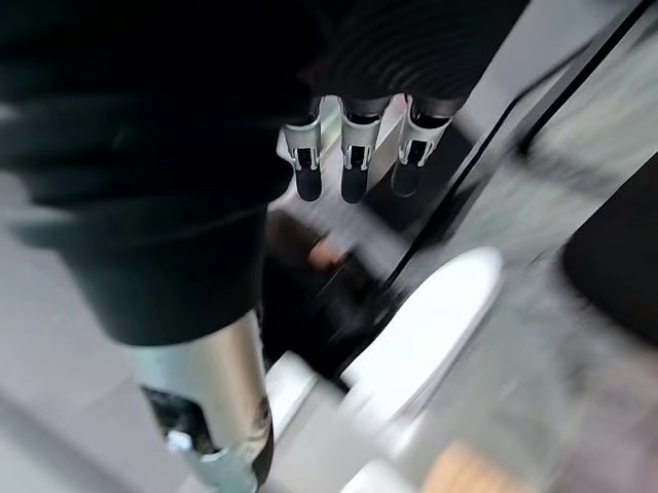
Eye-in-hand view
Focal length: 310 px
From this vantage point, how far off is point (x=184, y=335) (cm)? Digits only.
7
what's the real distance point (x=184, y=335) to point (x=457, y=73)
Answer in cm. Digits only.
9
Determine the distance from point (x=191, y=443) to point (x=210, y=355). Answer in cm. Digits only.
3
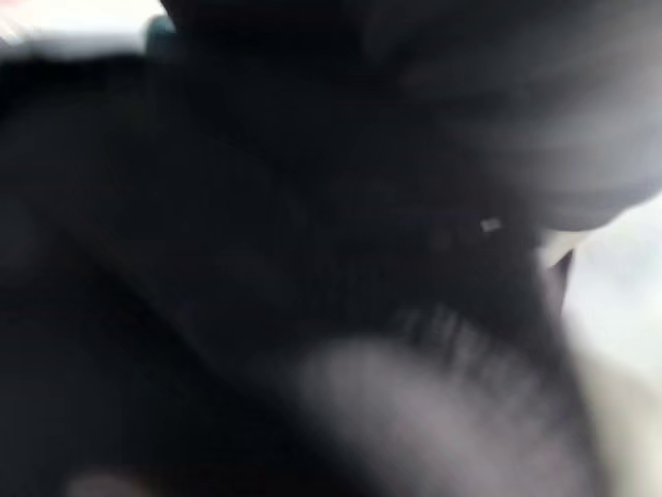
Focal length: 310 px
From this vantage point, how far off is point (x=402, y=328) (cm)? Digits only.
8
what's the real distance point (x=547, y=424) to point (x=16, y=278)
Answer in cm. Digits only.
14
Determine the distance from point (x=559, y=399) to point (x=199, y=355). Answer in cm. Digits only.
10
